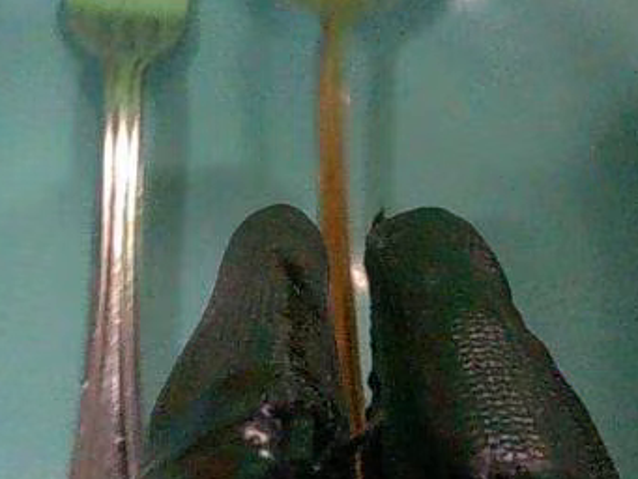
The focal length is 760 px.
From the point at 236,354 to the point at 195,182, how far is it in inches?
2.44

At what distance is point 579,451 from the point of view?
0.064 m

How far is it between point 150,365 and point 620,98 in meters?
0.092

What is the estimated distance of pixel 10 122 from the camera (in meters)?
0.131

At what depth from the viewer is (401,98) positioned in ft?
0.441

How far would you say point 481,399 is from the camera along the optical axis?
0.066 metres

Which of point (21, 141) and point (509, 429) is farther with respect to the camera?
point (21, 141)

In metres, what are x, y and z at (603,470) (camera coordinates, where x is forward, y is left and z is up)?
(0.064, -0.023, -0.019)

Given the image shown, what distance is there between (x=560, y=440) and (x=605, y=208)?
0.075 metres

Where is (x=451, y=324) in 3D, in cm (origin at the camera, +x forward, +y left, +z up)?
(7.2, -1.2, -0.8)

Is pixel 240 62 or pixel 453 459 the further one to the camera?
pixel 240 62

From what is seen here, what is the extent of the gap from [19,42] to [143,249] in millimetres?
48

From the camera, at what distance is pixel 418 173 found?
0.428 ft

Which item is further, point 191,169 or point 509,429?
point 191,169

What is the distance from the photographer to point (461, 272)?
0.256ft

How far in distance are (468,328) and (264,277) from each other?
0.022 m

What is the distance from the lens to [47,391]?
115 mm

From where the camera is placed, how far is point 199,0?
13.7 cm

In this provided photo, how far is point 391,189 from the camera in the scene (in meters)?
0.129

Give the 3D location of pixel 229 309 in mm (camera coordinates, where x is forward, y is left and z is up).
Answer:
(78, 9, -7)

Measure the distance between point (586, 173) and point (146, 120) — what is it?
7.7 centimetres
